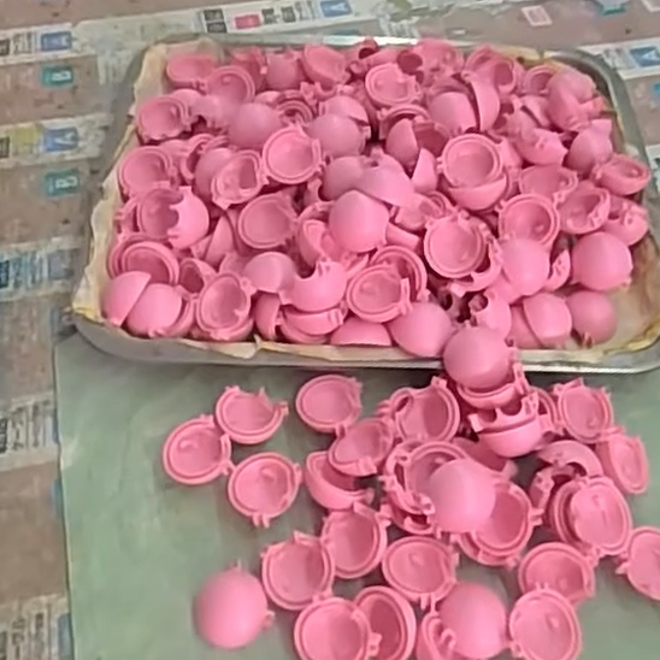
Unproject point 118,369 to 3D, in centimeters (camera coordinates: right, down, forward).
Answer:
(-10.1, 1.8, 39.7)

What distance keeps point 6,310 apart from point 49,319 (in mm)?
25

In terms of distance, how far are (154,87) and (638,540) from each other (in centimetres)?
36.6

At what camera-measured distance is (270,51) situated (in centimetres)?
50.0

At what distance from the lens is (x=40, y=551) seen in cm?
35.2

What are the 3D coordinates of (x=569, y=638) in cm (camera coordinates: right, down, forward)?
(9.3, 12.0, 32.6)

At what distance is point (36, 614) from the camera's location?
338mm

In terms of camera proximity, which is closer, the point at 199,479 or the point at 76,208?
the point at 199,479

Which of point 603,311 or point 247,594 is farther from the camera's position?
point 603,311

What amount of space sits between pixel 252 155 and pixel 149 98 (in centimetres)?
11.0

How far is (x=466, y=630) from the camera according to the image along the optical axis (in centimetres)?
32.7

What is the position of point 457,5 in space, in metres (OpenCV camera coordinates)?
(0.091, -0.232, 0.575)

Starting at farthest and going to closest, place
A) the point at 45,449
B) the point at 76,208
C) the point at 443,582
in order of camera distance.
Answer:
1. the point at 76,208
2. the point at 45,449
3. the point at 443,582

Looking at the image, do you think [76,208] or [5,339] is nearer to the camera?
[5,339]

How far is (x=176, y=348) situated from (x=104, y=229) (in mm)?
85

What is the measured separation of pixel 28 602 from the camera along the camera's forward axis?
0.340 metres

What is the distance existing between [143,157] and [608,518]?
29.7 centimetres

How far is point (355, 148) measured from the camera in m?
0.425

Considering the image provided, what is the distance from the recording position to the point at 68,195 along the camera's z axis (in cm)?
46.3

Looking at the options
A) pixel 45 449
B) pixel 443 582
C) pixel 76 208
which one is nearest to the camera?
pixel 443 582

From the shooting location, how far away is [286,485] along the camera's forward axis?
1.167ft

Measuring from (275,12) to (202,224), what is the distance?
0.757 ft

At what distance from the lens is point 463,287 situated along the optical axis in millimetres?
385
